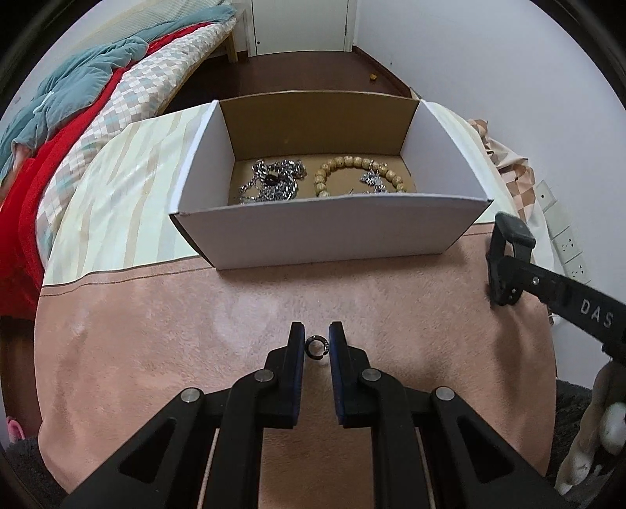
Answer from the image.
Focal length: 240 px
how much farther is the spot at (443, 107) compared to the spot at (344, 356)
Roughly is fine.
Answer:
18 cm
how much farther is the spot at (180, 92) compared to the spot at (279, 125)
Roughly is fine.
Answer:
99 cm
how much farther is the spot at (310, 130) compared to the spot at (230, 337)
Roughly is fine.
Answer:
4 cm
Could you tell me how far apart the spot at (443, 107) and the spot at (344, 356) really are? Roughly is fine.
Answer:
39 cm
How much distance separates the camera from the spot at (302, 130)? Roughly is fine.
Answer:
19 cm
